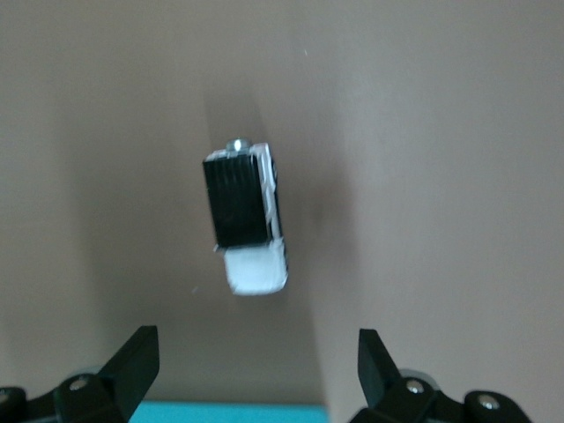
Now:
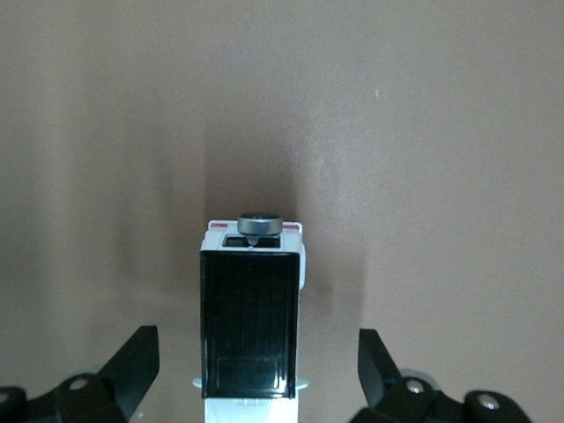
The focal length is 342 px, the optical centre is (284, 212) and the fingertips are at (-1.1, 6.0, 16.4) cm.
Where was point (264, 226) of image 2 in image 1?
[240, 143]
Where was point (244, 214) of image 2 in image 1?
[230, 140]
